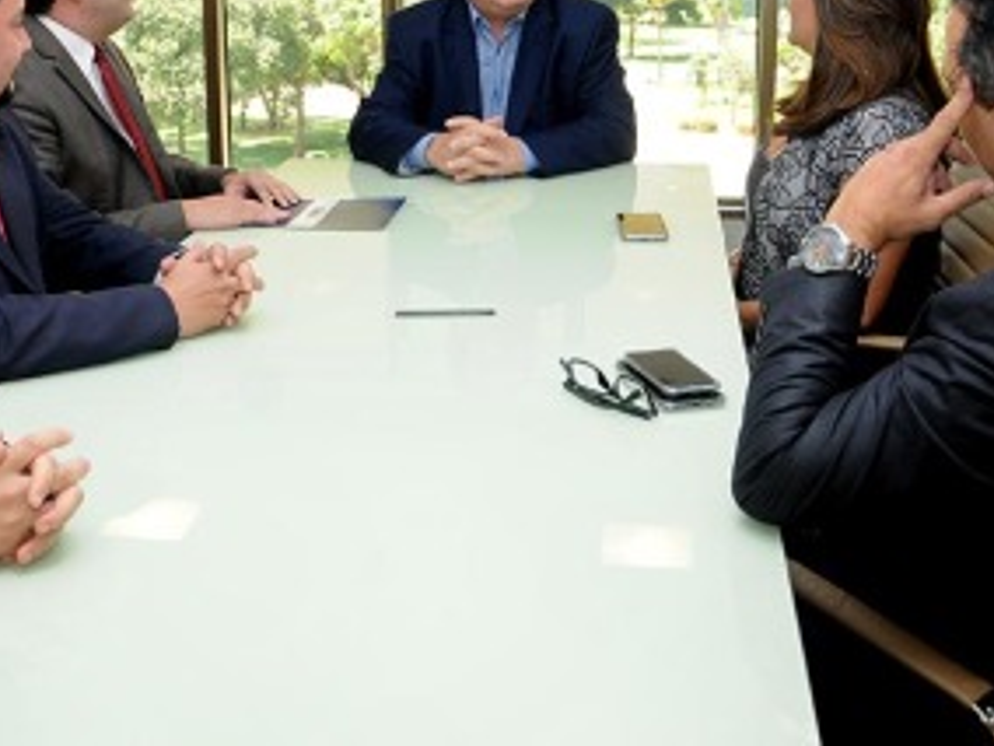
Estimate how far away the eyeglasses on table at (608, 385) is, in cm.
192.4
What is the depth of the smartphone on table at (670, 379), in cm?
195.4
